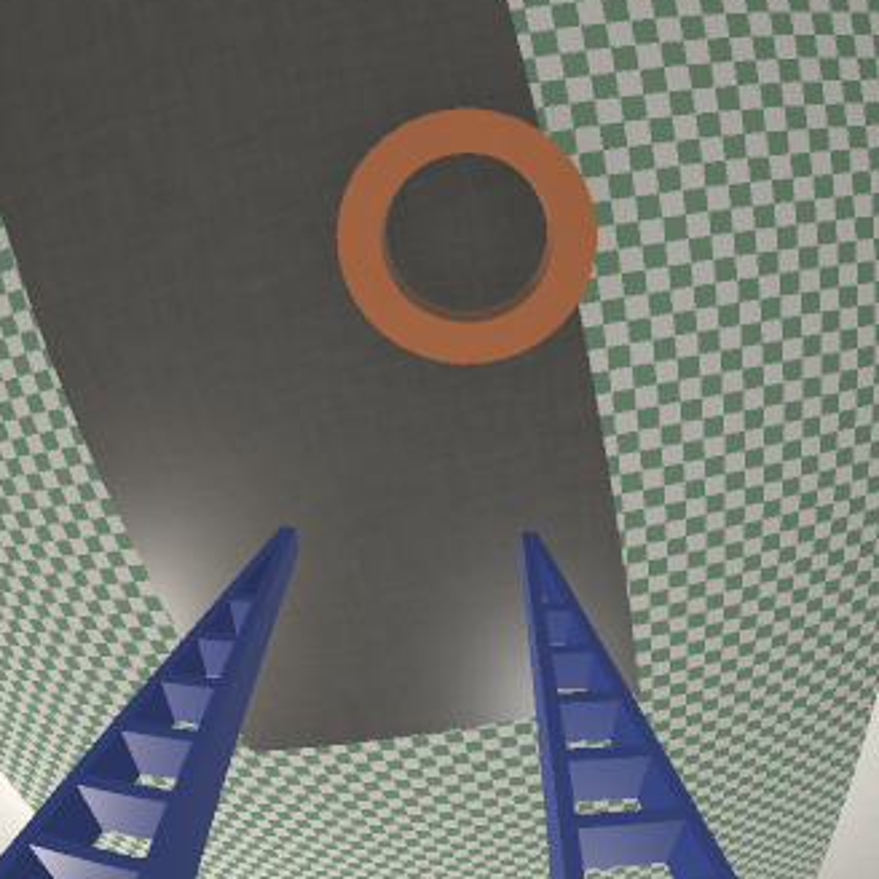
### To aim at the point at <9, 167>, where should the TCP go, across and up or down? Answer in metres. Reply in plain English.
I'd say 0.232 m to the left and 0.077 m up.

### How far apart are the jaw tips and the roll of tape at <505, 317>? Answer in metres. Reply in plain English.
I estimate 0.194 m.

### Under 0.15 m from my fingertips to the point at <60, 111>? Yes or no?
No.

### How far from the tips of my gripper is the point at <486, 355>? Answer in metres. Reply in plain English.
Roughly 0.194 m.

